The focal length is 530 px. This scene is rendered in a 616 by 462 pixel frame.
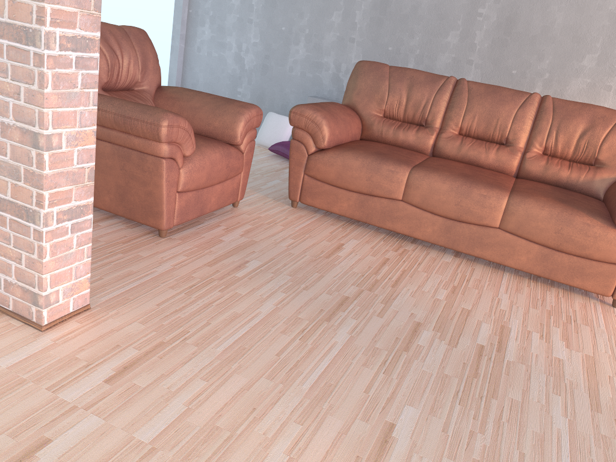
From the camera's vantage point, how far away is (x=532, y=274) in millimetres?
3080

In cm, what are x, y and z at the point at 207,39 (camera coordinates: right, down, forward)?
(-101, -192, 534)

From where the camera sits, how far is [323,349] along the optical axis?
1.95 meters

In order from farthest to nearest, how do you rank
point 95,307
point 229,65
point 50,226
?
point 229,65 > point 95,307 > point 50,226

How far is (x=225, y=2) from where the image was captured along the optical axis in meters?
5.16

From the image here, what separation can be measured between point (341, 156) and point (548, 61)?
2.12 m

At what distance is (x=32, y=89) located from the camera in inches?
59.3

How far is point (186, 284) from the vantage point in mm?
2225

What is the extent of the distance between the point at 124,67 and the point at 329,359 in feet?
6.63

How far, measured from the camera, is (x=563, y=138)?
3335mm

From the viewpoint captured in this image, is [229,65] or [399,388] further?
[229,65]

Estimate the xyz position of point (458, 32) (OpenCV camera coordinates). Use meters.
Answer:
(1.24, -1.63, 4.39)

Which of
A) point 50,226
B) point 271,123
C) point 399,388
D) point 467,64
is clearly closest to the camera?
point 50,226

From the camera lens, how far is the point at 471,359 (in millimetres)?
2068

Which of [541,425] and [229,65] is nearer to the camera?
[541,425]

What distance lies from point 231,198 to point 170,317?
4.13 ft

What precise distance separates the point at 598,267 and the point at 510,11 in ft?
7.81

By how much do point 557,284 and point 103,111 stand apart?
2550mm

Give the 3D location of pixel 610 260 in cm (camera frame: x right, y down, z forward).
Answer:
(156, 15, 275)

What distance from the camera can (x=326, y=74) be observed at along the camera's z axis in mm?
4928

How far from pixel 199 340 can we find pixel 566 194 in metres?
2.35

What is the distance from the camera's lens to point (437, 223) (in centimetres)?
308

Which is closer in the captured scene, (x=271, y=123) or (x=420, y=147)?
(x=420, y=147)
